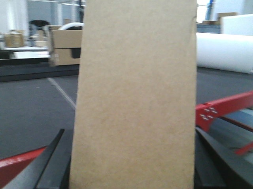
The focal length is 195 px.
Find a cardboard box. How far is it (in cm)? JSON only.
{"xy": [134, 78], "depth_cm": 8.4}
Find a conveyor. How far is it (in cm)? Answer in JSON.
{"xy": [36, 106], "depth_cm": 90.3}
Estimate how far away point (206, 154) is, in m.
0.087
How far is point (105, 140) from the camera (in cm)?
8.3
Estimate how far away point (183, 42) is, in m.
0.085
